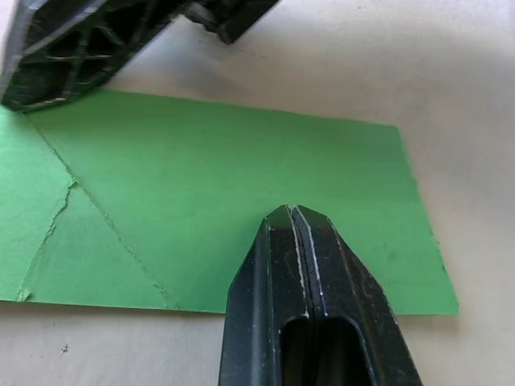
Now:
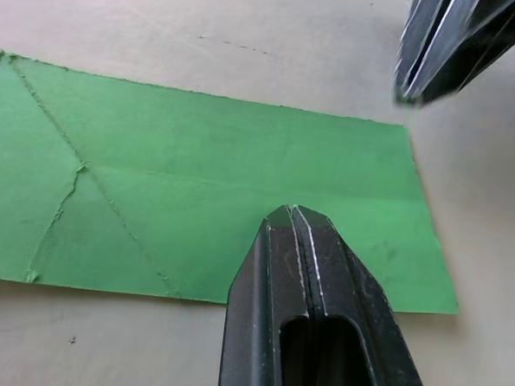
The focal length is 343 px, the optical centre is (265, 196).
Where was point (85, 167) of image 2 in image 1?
[76, 182]
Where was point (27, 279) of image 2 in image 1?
[19, 298]
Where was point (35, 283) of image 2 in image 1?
[28, 301]
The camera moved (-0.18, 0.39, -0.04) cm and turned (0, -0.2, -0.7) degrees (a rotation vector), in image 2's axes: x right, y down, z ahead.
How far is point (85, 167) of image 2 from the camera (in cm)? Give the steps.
In image 1: (76, 182)
Lens distortion: small
Corrected for the turn = (76, 182) rotated by (0, 0.2, 0.7) degrees = (78, 180)
Parallax in y = 180 - 167 = 13 px
Pixels from centre = 180 - 196 = -16 px
Depth = (focal length * move down - pixels from centre * move ahead) / parallax = (343 * 0.39 - (-16) * (-0.04)) / 13 = (133.77 - 0.64) / 13 = 133.13 / 13 = 10.2 cm
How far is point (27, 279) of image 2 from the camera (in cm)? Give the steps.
In image 1: (19, 298)
Lens distortion: small
Corrected for the turn = (19, 298) rotated by (0, 0.2, 0.7) degrees = (20, 295)
Parallax in y = 295 - 279 = 16 px
Pixels from centre = 295 - 196 = 99 px
Depth = (focal length * move down - pixels from centre * move ahead) / parallax = (343 * 0.39 - 99 * (-0.04)) / 16 = (133.77 - (-3.96)) / 16 = 137.73 / 16 = 8.6 cm
